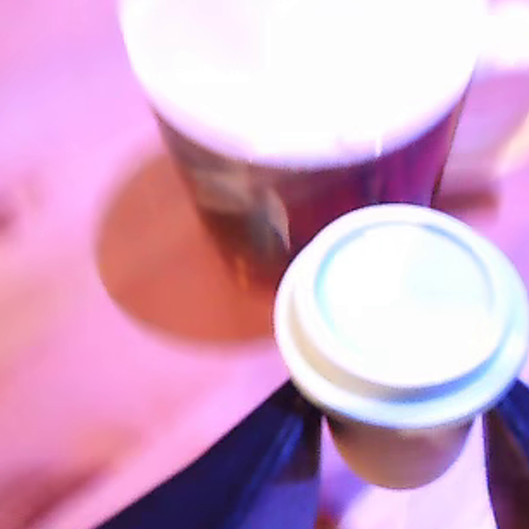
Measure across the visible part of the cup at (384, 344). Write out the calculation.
True size ≈ 3.1 cm
Edge pixels: (328, 419), (472, 231)
Apparent size = sqrt((472 - 328)^2 + (419 - 231)^2) = 237 px
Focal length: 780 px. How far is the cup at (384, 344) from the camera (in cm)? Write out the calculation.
Depth = focal length * true size / apparent size = 780 * 3.1 / 237 = 10.2 cm
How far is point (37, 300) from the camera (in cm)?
22.4
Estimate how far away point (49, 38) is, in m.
0.280
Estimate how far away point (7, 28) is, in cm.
28.2
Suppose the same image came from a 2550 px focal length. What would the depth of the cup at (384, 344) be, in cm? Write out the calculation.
Depth = focal length * true size / apparent size = 2550 * 3.1 / 237 = 33.4 cm
